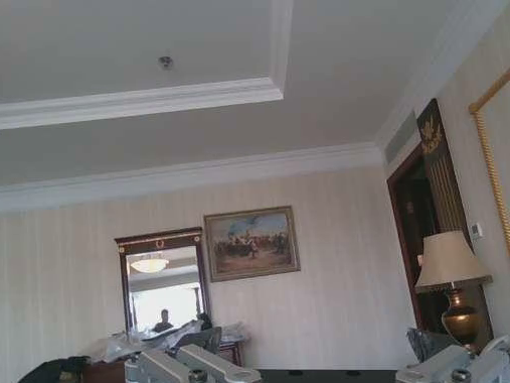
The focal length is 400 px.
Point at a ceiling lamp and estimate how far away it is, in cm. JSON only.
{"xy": [152, 264], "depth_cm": 344.7}
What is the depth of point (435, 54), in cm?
253.4
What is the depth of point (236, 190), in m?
3.685
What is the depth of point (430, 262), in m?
2.324
